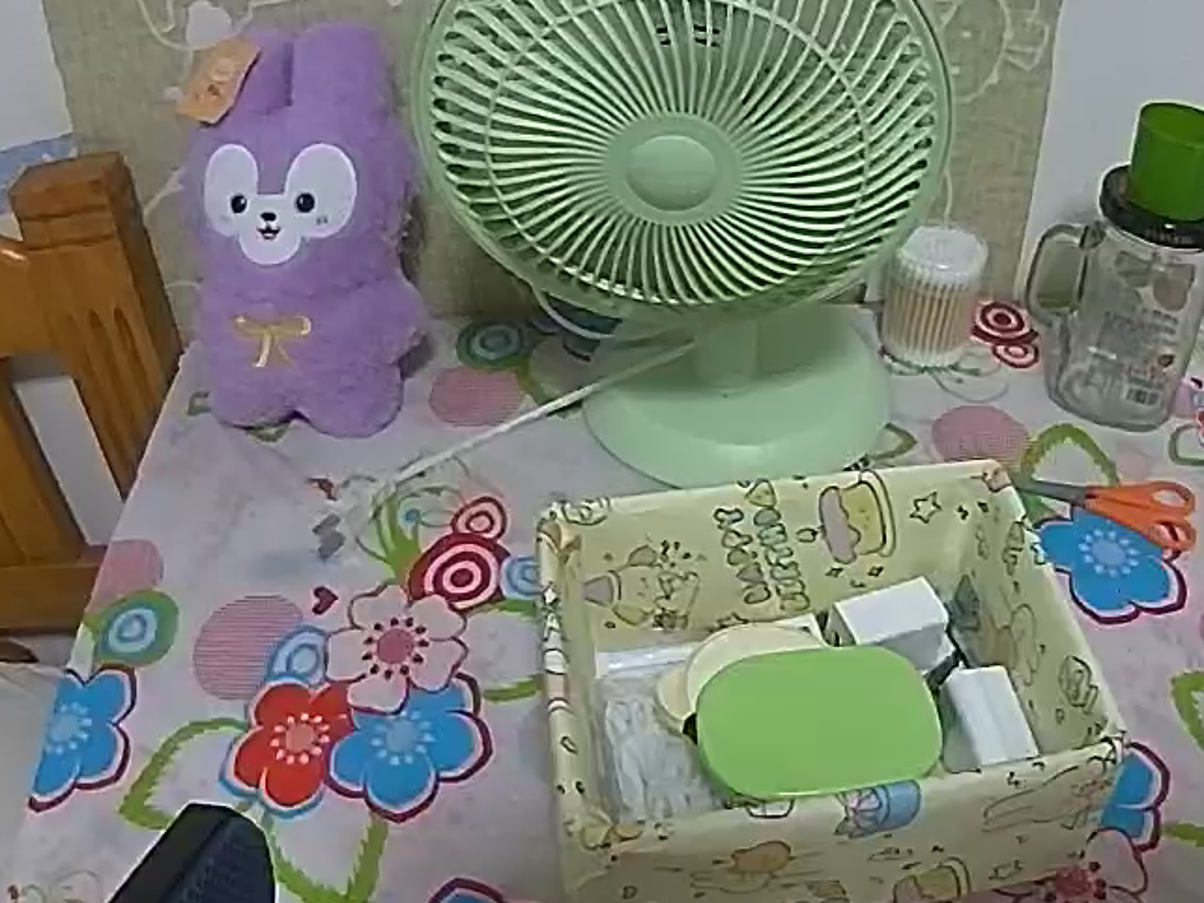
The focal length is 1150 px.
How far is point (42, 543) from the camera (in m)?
0.766
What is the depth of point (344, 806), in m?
0.459
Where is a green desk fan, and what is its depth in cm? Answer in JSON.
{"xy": [681, 86], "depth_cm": 40.2}
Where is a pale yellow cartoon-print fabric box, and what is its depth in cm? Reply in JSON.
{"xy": [702, 559], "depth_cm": 48.1}
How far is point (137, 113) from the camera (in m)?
0.591
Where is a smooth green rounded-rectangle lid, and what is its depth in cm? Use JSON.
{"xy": [816, 718], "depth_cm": 43.1}
